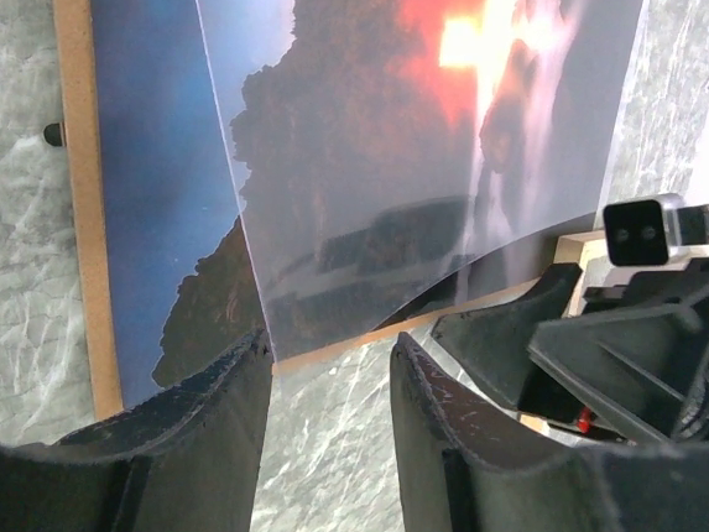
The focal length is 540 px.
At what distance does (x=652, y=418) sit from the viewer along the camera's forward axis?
237 millimetres

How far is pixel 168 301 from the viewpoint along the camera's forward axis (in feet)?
0.666

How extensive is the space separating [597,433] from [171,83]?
258mm

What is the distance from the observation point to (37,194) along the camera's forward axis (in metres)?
0.167

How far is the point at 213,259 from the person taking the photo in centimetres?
21.1

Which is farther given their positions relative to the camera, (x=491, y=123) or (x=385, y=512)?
(x=385, y=512)

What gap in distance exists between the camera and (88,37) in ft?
0.534

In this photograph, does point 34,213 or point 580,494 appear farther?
point 34,213

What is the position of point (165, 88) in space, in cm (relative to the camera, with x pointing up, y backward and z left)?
(6.0, -18.2, 6.4)

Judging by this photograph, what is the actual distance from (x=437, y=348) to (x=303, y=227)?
0.484ft

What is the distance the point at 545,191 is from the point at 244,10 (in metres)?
0.258

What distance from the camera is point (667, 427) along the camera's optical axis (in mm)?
231

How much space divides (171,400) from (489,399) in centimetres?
27.5

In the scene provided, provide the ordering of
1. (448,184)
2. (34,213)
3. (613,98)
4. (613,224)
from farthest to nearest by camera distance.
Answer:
(613,98) > (613,224) > (448,184) > (34,213)

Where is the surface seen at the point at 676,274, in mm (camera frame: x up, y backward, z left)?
(-4, -288, -174)

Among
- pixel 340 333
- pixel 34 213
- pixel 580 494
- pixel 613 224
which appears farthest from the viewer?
pixel 613 224

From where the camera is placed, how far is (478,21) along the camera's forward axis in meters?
0.283

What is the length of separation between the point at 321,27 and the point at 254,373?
0.157m

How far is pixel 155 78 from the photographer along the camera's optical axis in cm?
17.9

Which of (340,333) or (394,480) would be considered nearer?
(340,333)

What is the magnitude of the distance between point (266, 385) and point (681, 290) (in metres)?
0.217

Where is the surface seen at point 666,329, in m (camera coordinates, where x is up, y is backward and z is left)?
(-0.030, -0.250, -0.147)

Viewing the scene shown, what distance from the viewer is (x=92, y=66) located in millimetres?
165
